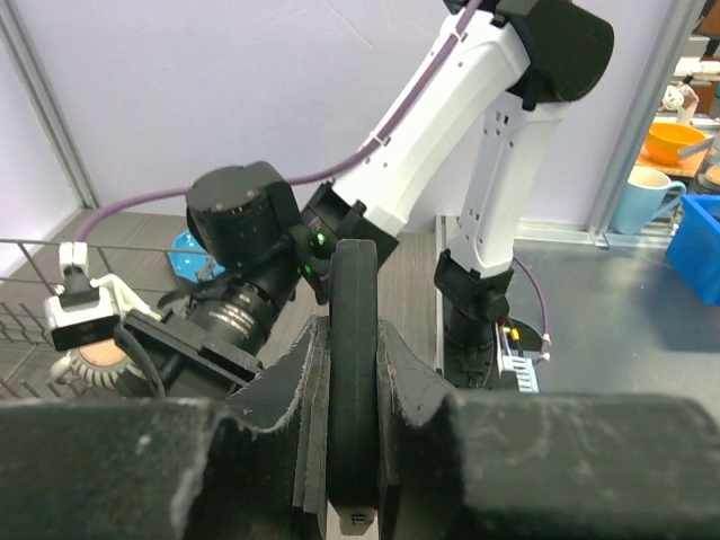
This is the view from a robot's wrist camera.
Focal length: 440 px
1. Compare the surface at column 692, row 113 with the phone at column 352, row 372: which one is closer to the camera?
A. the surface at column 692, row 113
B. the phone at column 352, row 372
B
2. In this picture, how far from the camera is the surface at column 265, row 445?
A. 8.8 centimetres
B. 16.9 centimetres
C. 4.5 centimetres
C
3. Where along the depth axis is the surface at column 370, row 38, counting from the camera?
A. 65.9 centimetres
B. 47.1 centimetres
A
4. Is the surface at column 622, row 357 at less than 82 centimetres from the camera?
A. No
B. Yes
B
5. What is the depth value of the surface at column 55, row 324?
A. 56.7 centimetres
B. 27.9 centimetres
B
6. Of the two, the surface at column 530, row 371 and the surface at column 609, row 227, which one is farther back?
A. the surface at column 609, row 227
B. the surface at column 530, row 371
A
